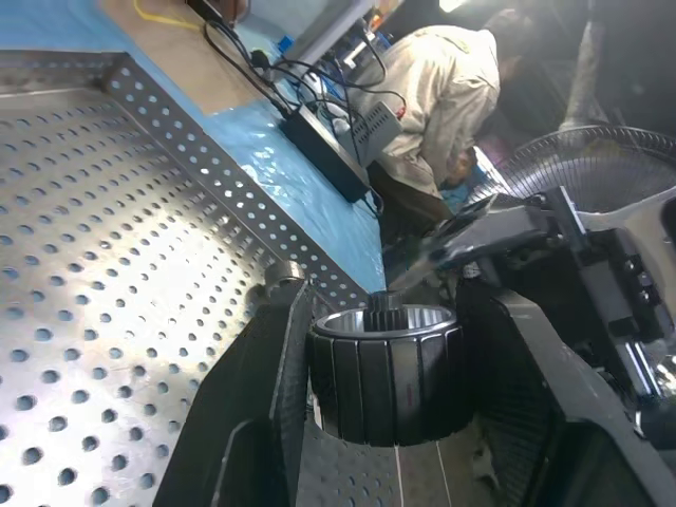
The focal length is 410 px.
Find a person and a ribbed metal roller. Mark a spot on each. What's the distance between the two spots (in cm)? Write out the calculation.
Person: at (444, 96), depth: about 130.1 cm
Ribbed metal roller: at (385, 370), depth: about 8.3 cm
Gap across the image: about 63.1 cm
Depth gap = 130.1 - 8.3 = 121.8 cm
Total distance = sqrt(gap across the image^2 + depth gap^2) = sqrt(63.1^2 + 121.8^2) = 137.2 cm
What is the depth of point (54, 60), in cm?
27.5
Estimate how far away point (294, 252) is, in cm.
41.2
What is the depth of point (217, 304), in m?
0.288
